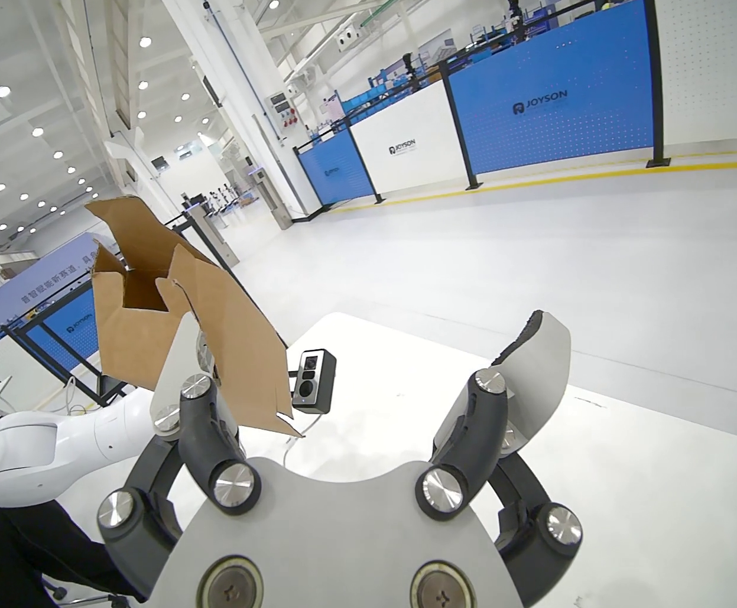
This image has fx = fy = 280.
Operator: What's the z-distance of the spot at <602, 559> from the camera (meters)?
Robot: I'd say 0.27 m.
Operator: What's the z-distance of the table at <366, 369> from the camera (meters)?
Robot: I'd say 0.60 m.
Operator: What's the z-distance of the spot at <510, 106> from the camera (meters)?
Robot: I'd say 2.21 m.
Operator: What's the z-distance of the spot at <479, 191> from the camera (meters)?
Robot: I'd say 2.67 m.
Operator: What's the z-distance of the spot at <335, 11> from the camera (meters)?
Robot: I'd say 4.16 m.
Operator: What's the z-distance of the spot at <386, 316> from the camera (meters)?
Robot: I'd say 1.76 m.
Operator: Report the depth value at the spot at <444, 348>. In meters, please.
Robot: That's 0.56 m.
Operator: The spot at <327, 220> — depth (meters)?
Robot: Its depth is about 4.13 m.
